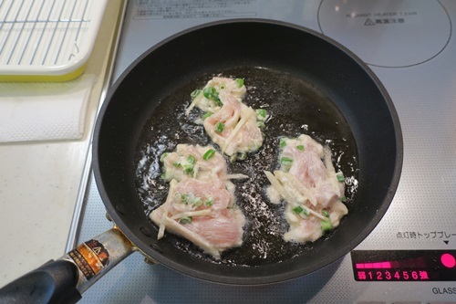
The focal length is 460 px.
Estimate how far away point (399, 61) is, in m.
0.46
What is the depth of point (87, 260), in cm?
30.4
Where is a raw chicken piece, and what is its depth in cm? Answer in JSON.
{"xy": [200, 200], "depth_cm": 36.1}
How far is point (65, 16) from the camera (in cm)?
48.6
